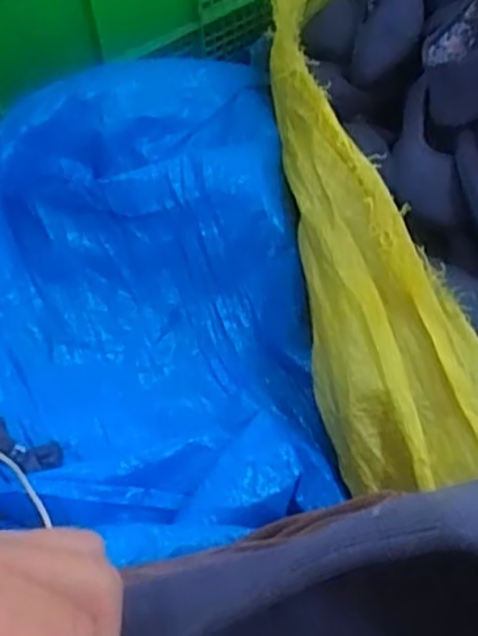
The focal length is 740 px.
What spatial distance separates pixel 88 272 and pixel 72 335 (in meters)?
0.063

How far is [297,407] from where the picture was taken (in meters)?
0.696

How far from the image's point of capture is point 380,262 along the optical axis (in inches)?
24.60

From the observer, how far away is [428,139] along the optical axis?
0.829 m

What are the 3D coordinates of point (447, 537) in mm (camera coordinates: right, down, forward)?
(66, 70, 230)

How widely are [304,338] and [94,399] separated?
20.8cm

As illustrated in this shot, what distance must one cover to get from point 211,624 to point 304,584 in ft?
0.128

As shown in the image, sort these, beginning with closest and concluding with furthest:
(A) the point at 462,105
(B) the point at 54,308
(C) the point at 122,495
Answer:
(C) the point at 122,495
(B) the point at 54,308
(A) the point at 462,105

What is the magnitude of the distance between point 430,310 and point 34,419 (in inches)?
14.37

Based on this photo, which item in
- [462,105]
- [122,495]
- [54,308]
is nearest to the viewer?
[122,495]

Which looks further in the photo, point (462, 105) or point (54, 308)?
point (462, 105)

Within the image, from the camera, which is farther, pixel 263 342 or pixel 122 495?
pixel 263 342

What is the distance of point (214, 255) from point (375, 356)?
0.226 metres

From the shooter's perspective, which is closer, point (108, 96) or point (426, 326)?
point (426, 326)

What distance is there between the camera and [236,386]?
0.717m

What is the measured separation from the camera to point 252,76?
0.874 m

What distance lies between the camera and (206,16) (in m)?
1.009

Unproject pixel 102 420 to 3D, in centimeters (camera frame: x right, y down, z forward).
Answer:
(-12.7, 9.7, 69.9)

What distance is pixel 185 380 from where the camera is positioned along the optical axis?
0.724 metres

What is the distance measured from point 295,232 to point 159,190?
0.138m

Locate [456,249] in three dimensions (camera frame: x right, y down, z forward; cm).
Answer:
(22.7, -7.2, 76.6)

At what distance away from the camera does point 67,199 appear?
0.710 m

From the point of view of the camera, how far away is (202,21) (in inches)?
39.67
